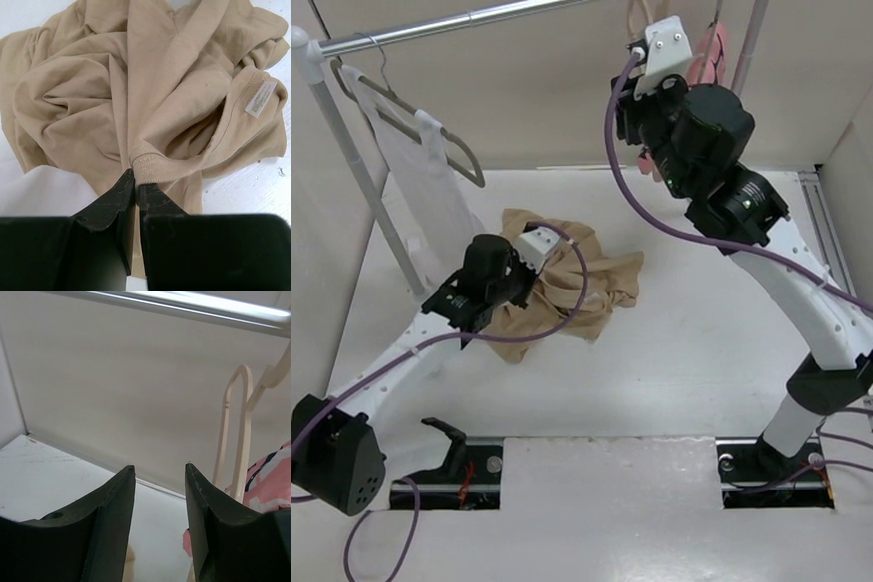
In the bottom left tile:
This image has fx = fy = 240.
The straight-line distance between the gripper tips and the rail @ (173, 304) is 133 mm.
